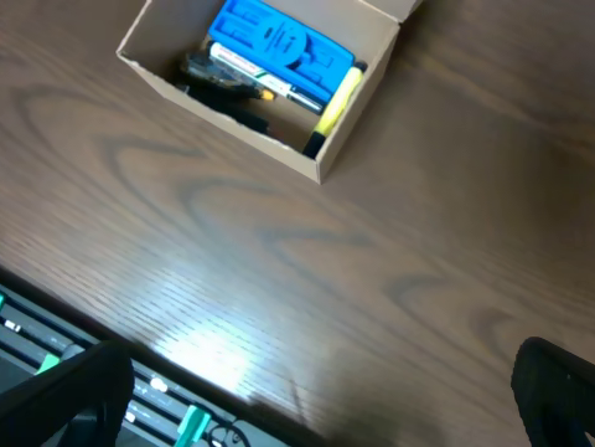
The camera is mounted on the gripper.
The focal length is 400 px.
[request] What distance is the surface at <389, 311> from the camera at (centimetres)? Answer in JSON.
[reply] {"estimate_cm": 39.9}
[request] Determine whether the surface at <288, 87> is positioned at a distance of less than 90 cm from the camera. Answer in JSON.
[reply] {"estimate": true}
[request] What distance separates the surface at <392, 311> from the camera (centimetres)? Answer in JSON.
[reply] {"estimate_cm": 39.9}
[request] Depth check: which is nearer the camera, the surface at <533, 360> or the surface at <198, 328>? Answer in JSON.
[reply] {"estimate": "surface at <533, 360>"}
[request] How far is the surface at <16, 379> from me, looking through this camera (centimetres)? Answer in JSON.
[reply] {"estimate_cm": 41.8}
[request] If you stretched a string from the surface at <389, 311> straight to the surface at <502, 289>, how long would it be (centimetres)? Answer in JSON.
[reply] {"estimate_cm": 11.6}
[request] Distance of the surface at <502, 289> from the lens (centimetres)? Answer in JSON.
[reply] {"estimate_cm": 39.2}
